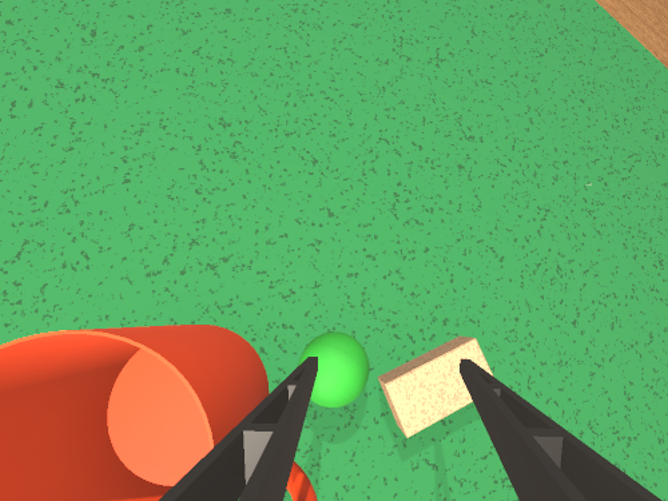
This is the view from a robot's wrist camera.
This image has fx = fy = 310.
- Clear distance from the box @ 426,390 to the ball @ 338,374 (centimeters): 1.0
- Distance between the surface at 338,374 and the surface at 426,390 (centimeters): 5.5
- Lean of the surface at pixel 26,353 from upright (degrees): 0
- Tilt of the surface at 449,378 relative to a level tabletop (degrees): 0
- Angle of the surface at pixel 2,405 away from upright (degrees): 0
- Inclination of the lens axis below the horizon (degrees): 77
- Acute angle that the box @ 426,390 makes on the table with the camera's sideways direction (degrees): 22
